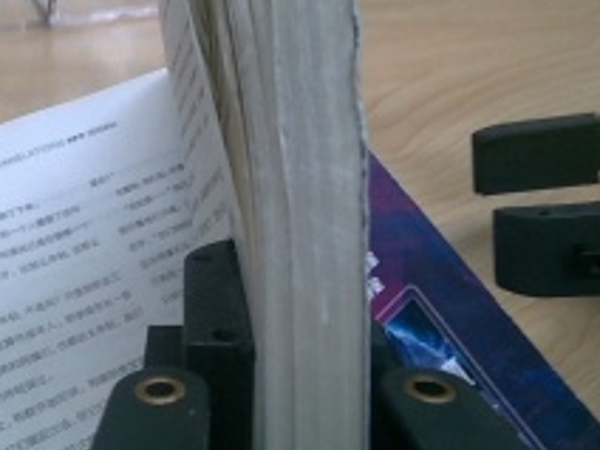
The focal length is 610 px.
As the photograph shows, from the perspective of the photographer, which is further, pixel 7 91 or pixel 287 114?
pixel 7 91

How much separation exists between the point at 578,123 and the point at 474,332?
3.26 inches

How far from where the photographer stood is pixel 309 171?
0.069 m

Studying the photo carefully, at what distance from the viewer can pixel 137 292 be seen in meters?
0.183

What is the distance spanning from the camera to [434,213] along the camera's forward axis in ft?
0.843

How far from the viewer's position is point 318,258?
0.069 m

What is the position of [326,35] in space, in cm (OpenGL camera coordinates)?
(0.3, 2.1, -7.0)

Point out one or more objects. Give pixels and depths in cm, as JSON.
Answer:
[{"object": "white printed page", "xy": [4, 244], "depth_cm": 17.6}]

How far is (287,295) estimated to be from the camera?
6.9 cm

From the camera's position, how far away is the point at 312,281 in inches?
2.72

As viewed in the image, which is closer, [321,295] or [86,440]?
[321,295]

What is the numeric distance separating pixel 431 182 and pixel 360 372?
0.691 feet

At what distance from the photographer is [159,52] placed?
26.4 centimetres

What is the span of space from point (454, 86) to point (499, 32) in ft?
0.282

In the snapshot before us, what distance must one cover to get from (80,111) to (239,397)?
0.176 metres

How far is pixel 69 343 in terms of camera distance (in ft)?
0.543

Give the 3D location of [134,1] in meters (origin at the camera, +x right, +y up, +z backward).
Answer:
(-0.077, 0.105, -0.282)

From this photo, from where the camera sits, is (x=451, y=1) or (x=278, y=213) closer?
(x=278, y=213)
